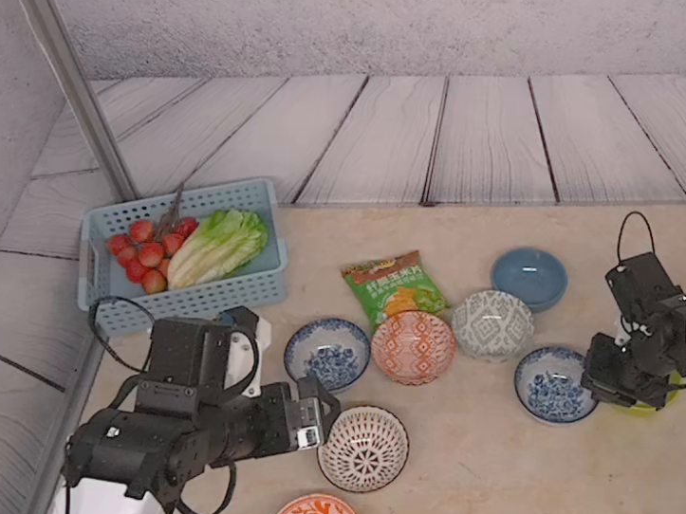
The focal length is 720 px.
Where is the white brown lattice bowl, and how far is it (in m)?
(363, 450), 0.930 m
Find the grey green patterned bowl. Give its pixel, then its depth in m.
(492, 324), 1.063 m
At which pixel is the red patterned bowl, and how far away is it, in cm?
(410, 346), 103.7 cm
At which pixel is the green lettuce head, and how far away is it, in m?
(226, 241), 1.106 m
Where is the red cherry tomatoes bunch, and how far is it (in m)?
(144, 252), 1.123 m
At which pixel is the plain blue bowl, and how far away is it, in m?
(536, 277), 1.102 m
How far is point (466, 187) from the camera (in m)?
1.253
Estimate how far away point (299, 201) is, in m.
1.270
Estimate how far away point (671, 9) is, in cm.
100.1
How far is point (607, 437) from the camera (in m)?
0.951
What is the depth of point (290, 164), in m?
1.216
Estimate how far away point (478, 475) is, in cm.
92.7
